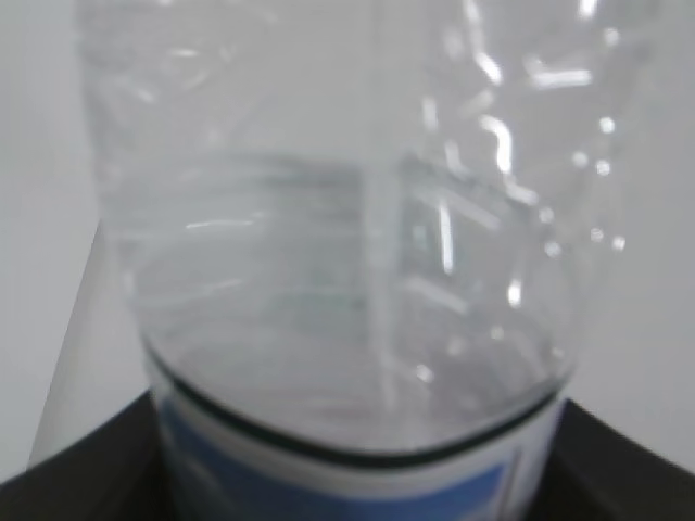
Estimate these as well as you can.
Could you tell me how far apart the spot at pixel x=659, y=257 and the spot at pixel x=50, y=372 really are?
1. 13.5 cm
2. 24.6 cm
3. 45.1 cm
3.

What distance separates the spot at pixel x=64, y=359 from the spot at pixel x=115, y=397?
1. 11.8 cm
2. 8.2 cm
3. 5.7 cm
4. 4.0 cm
3.

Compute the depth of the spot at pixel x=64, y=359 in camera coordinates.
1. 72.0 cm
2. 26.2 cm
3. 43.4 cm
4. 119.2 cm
3.

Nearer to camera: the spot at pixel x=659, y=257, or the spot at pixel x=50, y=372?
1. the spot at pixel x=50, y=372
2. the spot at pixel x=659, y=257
2.

